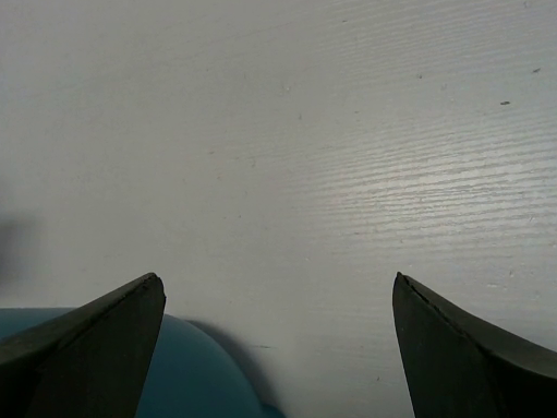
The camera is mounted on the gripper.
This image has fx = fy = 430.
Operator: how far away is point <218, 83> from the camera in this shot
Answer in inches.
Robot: About 13 inches from the camera.
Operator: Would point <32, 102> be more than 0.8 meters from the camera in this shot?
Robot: no
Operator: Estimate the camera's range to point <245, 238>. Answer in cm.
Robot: It's roughly 30 centimeters from the lens.
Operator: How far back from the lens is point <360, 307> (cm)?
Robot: I'd say 26 centimeters.
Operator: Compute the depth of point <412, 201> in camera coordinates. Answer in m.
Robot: I'd say 0.25 meters.
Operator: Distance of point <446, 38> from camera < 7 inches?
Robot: no
